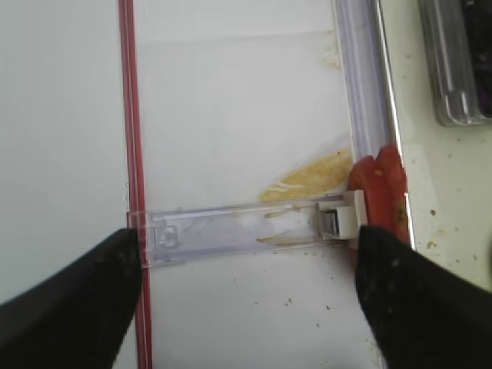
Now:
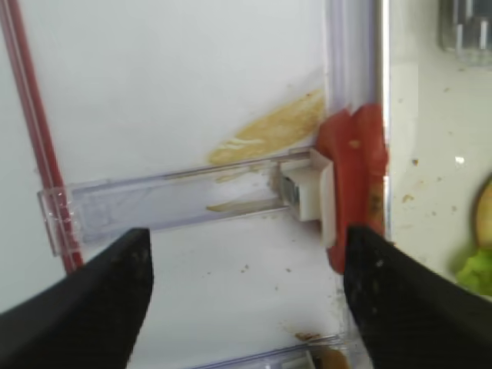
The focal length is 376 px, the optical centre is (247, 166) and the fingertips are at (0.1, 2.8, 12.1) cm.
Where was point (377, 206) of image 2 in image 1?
[402, 217]
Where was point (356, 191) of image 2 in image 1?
[384, 209]
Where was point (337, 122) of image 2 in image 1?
[364, 161]
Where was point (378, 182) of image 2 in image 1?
[401, 197]
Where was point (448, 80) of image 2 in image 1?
[449, 148]
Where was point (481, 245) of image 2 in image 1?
out of view
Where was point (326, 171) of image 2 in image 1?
[358, 195]
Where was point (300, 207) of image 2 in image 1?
[338, 228]
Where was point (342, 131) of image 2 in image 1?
[368, 166]
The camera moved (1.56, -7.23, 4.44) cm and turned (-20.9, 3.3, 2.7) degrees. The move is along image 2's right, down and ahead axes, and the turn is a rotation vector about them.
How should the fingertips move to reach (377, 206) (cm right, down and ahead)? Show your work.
In image 1: (402, 217)
Lens distortion: small
Corrected for the turn = (402, 217) rotated by (20.9, -3.3, -2.7) degrees = (379, 71)
Shift in y = 71 - 206 = -135 px
Pixels from centre = 71 - 166 = -95 px
Depth = (focal length * move down - pixels from centre * move ahead) / shift = (376 * (-7.23) - (-95) * 4.44) / (-135) = (-2718.48 - (-421.8)) / (-135) = -2296.68 / (-135) = 17.0 cm
Right of the camera = (x - centre x) * depth / focal length = (377 - 247) * 17.0 / 376 = 5.9 cm
Down from the camera = (y - centre y) * depth / focal length = (206 - 166) * 17.0 / 376 = 1.8 cm
Offset = (right, down, depth) - fingertips = (5.9, 1.8, 17.0) - (0.1, 2.8, 12.1) = (5.8, -1.0, 4.9) cm
Would closing now pinch that exact spot? no
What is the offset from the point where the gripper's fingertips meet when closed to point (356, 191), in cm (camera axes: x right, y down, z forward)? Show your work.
In image 1: (384, 209)
Lens distortion: small
Corrected for the turn = (384, 209) rotated by (20.9, -3.3, -2.7) degrees = (362, 64)
Shift in y = 64 - 191 = -127 px
Pixels from centre = 64 - 166 = -102 px
Depth = (focal length * move down - pixels from centre * move ahead) / shift = (376 * (-7.23) - (-102) * 4.44) / (-127) = (-2718.48 - (-452.88)) / (-127) = -2265.6 / (-127) = 17.8 cm
Right of the camera = (x - centre x) * depth / focal length = (356 - 247) * 17.8 / 376 = 5.2 cm
Down from the camera = (y - centre y) * depth / focal length = (191 - 166) * 17.8 / 376 = 1.2 cm
Offset = (right, down, depth) - fingertips = (5.2, 1.2, 17.8) - (0.1, 2.8, 12.1) = (5.1, -1.6, 5.7) cm
Would closing now pinch that exact spot? no
